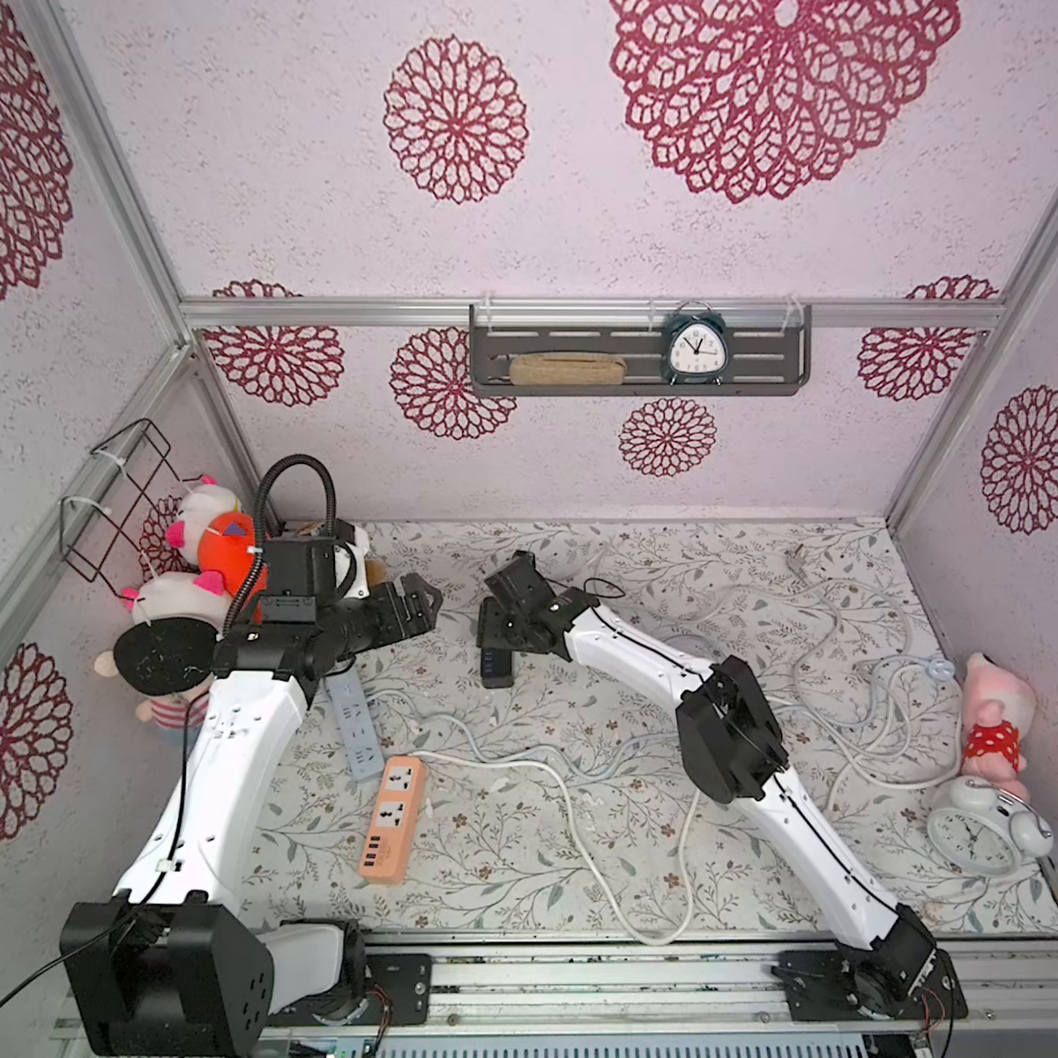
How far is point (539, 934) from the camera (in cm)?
80.8
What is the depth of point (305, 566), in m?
0.590
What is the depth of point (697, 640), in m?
1.058
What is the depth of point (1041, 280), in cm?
89.9
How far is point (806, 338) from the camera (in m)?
0.931
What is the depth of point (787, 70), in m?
0.744
